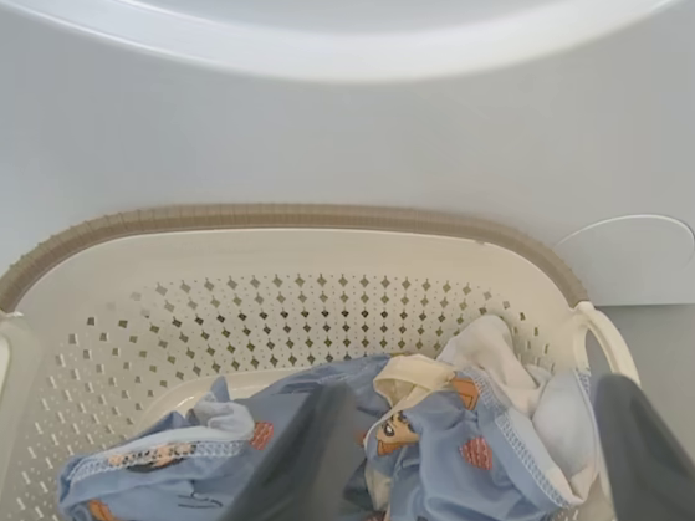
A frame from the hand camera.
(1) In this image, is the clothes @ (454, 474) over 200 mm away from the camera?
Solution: Yes.
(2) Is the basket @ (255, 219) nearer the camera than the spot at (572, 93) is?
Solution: No.
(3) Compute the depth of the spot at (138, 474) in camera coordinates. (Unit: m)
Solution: About 0.259 m.
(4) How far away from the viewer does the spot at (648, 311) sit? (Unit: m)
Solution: About 0.436 m.
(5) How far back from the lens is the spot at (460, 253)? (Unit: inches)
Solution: About 13.3 in.
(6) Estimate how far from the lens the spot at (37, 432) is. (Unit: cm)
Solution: About 31.1 cm.
